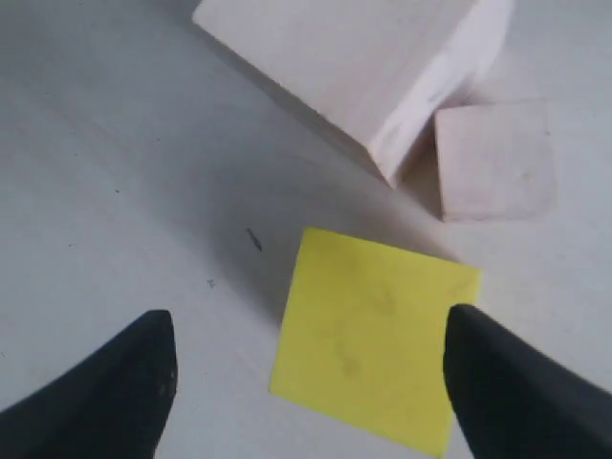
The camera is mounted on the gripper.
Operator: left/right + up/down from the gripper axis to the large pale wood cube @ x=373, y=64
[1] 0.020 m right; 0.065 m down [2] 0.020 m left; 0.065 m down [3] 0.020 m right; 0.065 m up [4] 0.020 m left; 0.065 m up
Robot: 3
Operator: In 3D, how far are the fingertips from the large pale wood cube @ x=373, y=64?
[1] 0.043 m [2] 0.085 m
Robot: 2
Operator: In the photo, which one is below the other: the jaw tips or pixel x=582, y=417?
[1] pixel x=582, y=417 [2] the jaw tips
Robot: 1
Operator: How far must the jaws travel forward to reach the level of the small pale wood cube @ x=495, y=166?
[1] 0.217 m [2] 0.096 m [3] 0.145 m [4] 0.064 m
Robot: 4
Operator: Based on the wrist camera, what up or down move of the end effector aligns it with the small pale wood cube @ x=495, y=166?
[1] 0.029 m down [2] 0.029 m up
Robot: 2
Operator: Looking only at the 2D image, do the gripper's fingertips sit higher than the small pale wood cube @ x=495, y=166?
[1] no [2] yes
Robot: 1
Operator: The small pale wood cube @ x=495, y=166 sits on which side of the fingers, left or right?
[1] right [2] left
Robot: 1
